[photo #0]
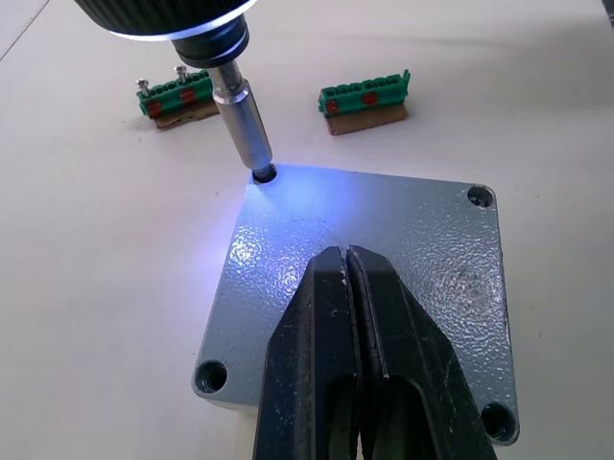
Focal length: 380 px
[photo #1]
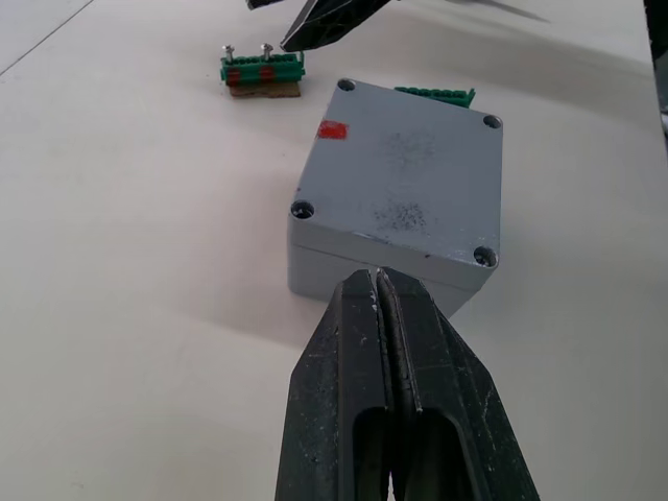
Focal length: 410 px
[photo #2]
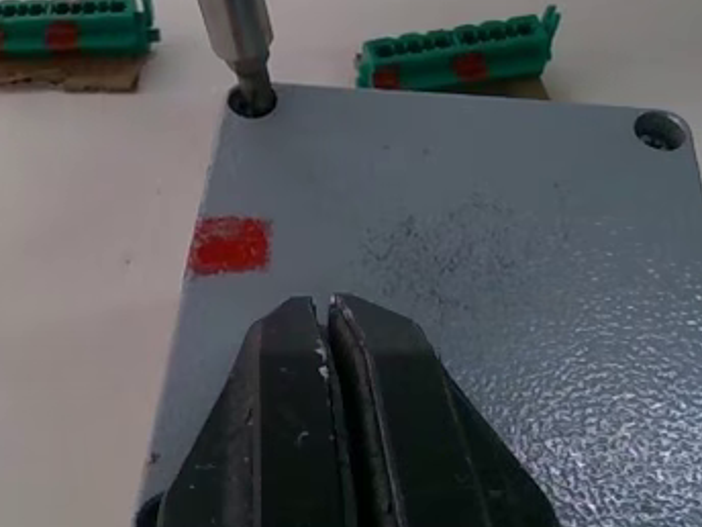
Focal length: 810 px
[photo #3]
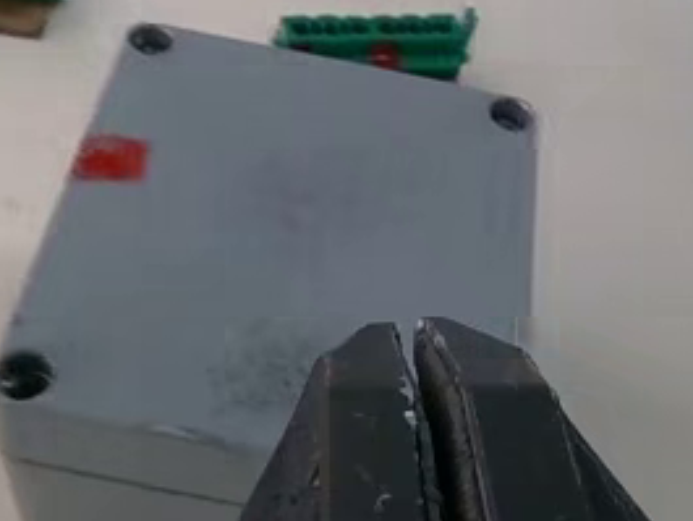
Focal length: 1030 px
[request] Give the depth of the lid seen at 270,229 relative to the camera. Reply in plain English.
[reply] The lid seen at 270,229 sits about 14.0 cm away.
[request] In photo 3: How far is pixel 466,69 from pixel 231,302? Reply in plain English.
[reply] 12.2 cm or so.
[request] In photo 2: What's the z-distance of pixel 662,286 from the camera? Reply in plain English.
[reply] Somewhere near 11.3 cm.
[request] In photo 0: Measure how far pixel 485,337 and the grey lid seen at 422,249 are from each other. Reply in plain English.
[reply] The distance is about 2.8 cm.
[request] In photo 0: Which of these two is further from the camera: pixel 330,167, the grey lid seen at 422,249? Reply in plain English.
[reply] Probably pixel 330,167.
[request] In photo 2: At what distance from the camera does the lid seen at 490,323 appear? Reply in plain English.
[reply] It's roughly 10.6 cm from the lens.
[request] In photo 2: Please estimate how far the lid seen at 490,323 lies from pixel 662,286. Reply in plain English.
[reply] Close to 2.5 cm.
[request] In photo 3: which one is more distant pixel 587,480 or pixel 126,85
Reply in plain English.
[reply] It's pixel 126,85.
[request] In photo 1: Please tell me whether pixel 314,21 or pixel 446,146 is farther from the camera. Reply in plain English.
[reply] Farther: pixel 314,21
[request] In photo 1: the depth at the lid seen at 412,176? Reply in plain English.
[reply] I'd say 13.4 cm.
